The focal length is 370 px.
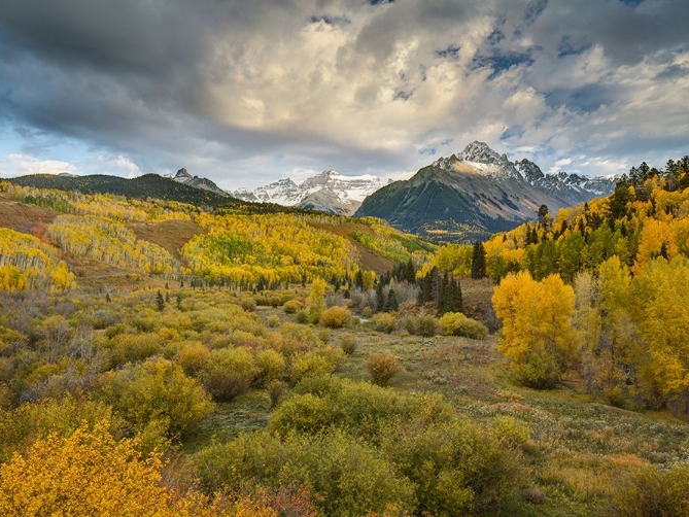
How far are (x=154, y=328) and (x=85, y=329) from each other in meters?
5.70

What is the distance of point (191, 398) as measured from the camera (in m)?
17.8

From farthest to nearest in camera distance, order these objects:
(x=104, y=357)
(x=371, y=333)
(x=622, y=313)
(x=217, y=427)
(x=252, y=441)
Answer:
(x=371, y=333) > (x=622, y=313) > (x=104, y=357) > (x=217, y=427) > (x=252, y=441)

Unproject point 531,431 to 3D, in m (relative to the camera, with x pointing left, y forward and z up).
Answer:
(-10.31, 20.81, -9.54)

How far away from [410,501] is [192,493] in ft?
20.5

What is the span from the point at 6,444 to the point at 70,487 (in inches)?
307

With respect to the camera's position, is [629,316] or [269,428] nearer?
[269,428]

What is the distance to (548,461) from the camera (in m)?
16.8

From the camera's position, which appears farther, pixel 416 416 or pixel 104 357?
pixel 104 357

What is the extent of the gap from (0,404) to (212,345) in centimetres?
1651

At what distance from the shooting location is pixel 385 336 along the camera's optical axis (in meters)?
54.9

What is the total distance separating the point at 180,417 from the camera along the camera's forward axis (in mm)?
17223

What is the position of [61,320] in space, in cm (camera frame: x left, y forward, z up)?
(2570, 3301, -569)

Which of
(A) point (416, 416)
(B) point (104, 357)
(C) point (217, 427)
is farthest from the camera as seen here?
(B) point (104, 357)

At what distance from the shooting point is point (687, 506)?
10018 millimetres

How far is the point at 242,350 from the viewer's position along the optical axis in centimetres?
2711

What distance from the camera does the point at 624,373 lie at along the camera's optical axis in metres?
32.2

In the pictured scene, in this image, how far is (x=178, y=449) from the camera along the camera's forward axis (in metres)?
16.8

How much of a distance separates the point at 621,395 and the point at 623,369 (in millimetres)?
7717

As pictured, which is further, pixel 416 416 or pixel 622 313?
pixel 622 313

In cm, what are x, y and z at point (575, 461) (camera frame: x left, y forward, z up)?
(-1016, 1671, -900)

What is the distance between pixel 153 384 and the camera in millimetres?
17513

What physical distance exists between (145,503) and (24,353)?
22323 mm
